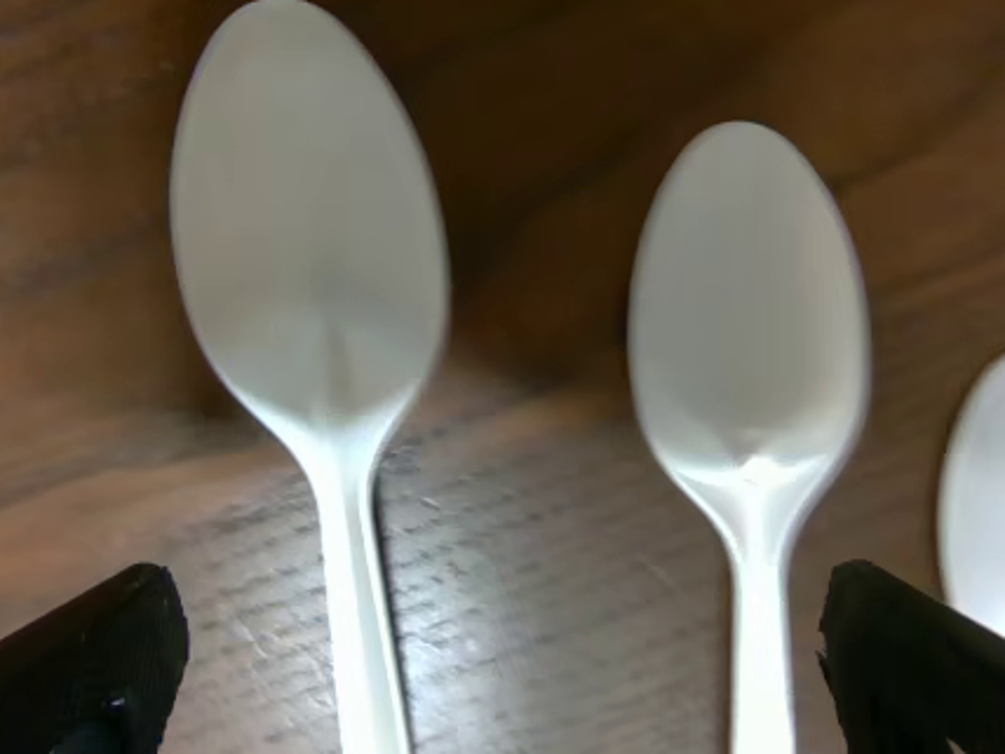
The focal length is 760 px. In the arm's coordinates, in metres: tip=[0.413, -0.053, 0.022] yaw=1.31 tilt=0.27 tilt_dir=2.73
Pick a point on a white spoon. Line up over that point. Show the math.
White spoon: pixel (747, 294)
Where the gripper would land: (479, 522)
Gap right in the picture ≈ 0.043 m
Gap up in the picture ≈ 0.038 m
Picture right, in the arm's axes = (cos(yaw), sin(yaw)) = (cos(1.31), sin(1.31)) = (0.258, 0.966)
Picture up, in the arm's axes = (-sin(yaw), cos(yaw)) = (-0.966, 0.258)
Move = gap right * picture right + gap up * picture up = 0.043 * (0.258, 0.966) + 0.038 * (-0.966, 0.258) = (-0.026, 0.051) m
New position = tip + move = (0.413, -0.053) + (-0.026, 0.051) = (0.387, -0.002) m
Distance to move = sqrt((-0.026)^2 + 0.051^2) = 0.057 m
Lined up already (within 0.02 m)? 0.057 >= 0.02, so no
